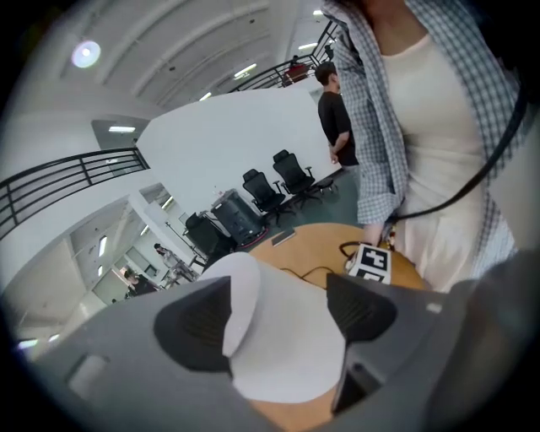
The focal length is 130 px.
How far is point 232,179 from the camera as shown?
2.466 metres

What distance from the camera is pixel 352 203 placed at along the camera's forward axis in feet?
5.595

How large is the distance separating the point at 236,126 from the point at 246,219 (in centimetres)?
181.0

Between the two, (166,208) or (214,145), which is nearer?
(214,145)

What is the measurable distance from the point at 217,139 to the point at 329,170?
2.412 meters

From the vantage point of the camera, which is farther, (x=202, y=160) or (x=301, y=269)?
(x=202, y=160)

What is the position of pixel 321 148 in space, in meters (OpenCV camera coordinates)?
(0.946, -1.387, 2.404)

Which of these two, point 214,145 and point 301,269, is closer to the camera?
point 301,269

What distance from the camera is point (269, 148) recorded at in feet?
7.656

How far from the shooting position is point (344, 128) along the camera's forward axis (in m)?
0.823

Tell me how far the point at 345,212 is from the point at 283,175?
1341 mm

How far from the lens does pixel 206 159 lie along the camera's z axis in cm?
224.4

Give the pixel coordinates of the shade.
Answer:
(283, 338)

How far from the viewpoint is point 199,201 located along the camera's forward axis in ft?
8.351

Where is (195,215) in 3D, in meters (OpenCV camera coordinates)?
(-1.220, 0.022, 1.737)

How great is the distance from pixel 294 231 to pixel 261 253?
0.793 feet

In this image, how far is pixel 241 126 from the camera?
210.3 centimetres

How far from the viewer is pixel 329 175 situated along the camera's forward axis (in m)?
2.655
